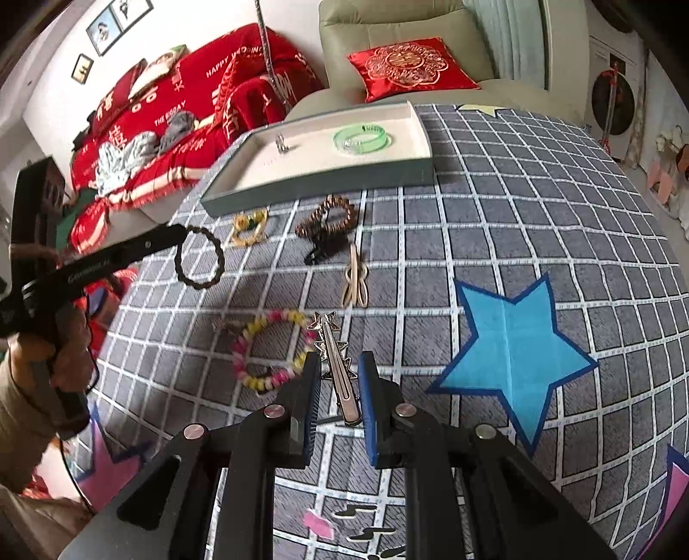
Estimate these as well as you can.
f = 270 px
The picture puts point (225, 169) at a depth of 35 centimetres.
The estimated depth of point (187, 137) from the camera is 107 centimetres.
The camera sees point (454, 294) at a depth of 18 centimetres.
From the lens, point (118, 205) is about 108 centimetres away.
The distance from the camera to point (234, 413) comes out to 18 centimetres.
